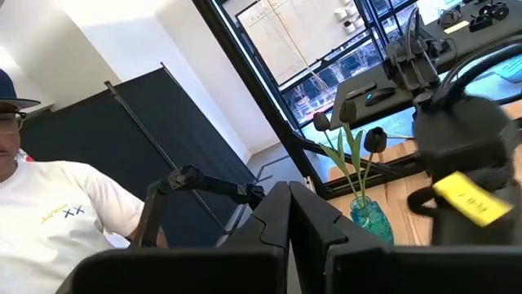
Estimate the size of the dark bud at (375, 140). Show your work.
True size ~ 3.8 cm
Opposite edges: (375, 127), (375, 152)
Size in the image = 152 - 127 = 25 px
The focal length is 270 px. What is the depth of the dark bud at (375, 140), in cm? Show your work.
Distance = focal length * true size / size in the image = 270 * 3.8 / 25 = 41.0 cm
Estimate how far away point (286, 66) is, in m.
3.241
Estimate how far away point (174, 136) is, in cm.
256.5
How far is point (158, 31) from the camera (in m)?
3.211
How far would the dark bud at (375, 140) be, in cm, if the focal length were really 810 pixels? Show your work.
Distance = focal length * true size / size in the image = 810 * 3.8 / 25 = 123.1 cm
